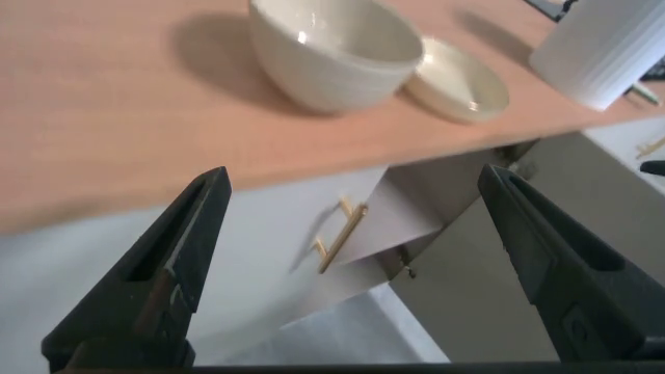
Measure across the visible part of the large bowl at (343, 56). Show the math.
Actual size ≈ 13.0 cm
Edge pixels: (258, 56), (421, 56)
Size in the image = 421 - 258 = 163 px
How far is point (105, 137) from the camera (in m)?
0.180
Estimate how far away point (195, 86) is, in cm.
23.8
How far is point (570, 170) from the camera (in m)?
0.551
